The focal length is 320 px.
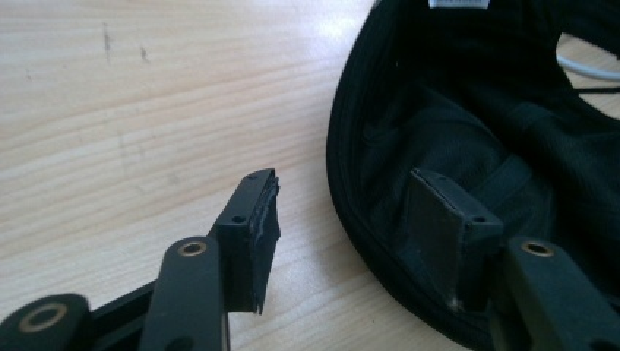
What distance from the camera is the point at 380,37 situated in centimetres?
15.6

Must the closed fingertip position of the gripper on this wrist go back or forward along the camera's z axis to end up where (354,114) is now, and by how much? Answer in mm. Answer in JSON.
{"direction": "forward", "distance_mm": 21}

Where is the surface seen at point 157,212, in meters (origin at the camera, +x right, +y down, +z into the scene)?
(-0.073, 0.018, 0.151)

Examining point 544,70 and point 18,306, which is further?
point 544,70

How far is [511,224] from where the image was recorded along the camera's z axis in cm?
13.7

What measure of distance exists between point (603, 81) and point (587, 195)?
0.18m

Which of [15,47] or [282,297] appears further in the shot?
[15,47]

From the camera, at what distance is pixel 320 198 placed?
16.8cm

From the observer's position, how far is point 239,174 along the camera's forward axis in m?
0.17

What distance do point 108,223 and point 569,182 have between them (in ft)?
0.72

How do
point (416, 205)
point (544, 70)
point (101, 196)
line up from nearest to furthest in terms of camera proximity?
point (416, 205) < point (101, 196) < point (544, 70)

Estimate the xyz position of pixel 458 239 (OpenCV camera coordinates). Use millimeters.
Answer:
(34, 15, 73)

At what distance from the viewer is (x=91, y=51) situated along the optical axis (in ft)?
0.66

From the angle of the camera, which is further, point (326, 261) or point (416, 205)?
point (326, 261)

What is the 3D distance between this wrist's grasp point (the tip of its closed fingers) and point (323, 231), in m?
0.05

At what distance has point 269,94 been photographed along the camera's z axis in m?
0.20

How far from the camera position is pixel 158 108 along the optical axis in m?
0.18

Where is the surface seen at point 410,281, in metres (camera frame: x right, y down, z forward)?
(0.031, 0.032, 0.097)

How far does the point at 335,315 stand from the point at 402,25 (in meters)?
0.16

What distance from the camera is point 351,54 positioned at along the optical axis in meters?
0.15

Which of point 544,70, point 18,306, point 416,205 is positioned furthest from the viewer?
point 544,70

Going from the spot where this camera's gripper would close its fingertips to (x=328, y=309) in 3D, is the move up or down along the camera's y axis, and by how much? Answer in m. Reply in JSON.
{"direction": "down", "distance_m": 0.051}

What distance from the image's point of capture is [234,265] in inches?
2.88

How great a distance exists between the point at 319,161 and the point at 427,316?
0.10m

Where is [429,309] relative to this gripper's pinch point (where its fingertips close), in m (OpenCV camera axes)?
(0.026, 0.032, -0.019)

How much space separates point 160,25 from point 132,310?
8.72 inches

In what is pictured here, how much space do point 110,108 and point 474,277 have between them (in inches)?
7.71
